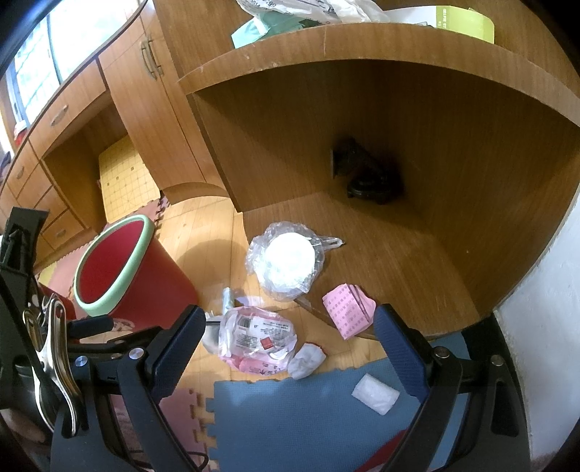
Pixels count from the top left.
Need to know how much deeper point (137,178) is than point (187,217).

~12.5cm

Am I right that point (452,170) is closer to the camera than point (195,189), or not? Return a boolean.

True

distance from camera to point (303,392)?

~33.5cm

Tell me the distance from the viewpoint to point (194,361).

~41.5cm

